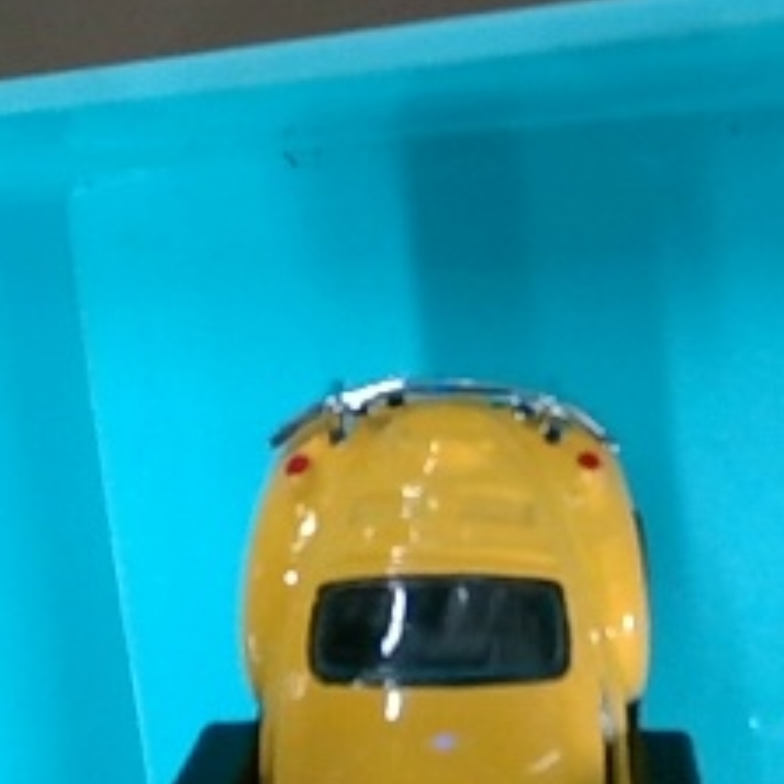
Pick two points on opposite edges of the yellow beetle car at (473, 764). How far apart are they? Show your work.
Physical size ≈ 4.0 cm
Opposite edges: (260, 764), (628, 764)
Size in the image = 628 - 260 = 368 px
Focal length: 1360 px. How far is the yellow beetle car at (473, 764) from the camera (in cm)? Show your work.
Depth = focal length * physical size / size in the image = 1360 * 4.0 / 368 = 14.8 cm
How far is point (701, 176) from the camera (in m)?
0.234
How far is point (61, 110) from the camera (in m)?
0.163
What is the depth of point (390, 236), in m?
0.261
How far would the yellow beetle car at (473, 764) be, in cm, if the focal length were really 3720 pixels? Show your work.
Depth = focal length * physical size / size in the image = 3720 * 4.0 / 368 = 40.4 cm
